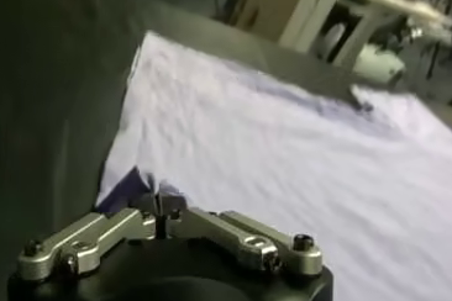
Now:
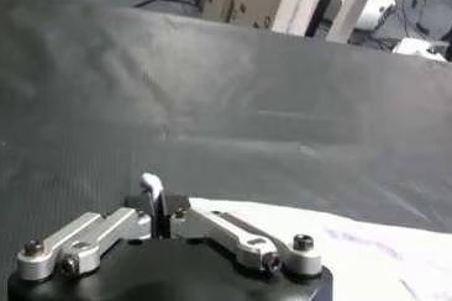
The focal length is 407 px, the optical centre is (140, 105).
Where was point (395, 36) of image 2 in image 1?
hidden
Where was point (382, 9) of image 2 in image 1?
[392, 71]
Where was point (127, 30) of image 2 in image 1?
[143, 8]
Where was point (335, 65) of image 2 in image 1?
[272, 55]
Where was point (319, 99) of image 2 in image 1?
[250, 66]
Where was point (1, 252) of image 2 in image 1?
[60, 72]
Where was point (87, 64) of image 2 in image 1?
[114, 18]
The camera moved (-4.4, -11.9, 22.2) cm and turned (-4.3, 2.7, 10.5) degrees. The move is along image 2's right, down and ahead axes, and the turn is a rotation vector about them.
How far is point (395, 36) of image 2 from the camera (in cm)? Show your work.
In image 1: hidden, so can't triangulate
Depth by eye ~ 275.1 cm
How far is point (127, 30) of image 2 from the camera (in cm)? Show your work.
In image 1: (143, 8)
Lens distortion: small
With the camera's turn undone = (143, 8) rotated by (4.3, -2.7, -10.5) degrees = (103, -22)
Disparity in y = -22 - 30 = -52 px
Pixels from centre = -22 - 105 = -127 px
Depth = (focal length * move down - pixels from centre * move ahead) / disparity = (407 * (-11.9) - (-127) * 22.2) / (-52) = (-4843.3 - (-2819.4)) / (-52) = -2023.9 / (-52) = 38.9 cm
